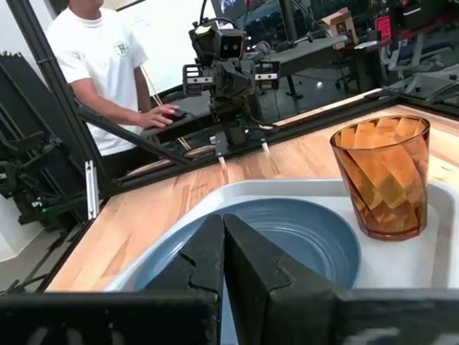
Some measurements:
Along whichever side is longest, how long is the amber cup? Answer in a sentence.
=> The object referred to as the amber cup is roughly 13.3 centimetres long.
